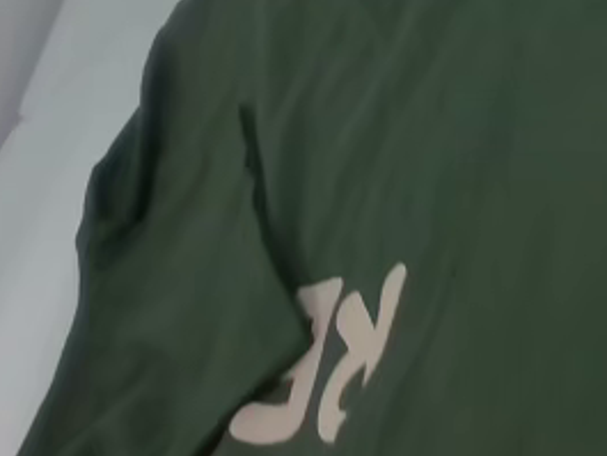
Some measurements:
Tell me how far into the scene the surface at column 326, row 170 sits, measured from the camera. about 46.7 centimeters
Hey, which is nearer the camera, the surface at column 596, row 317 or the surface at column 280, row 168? the surface at column 596, row 317
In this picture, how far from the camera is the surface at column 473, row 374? about 32.8 centimeters
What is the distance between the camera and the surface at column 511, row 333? about 32.3 centimeters
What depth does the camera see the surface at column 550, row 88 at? about 36.1 centimeters
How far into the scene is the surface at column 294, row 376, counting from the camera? about 41.6 centimeters
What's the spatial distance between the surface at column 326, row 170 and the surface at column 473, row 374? about 15.2 centimeters
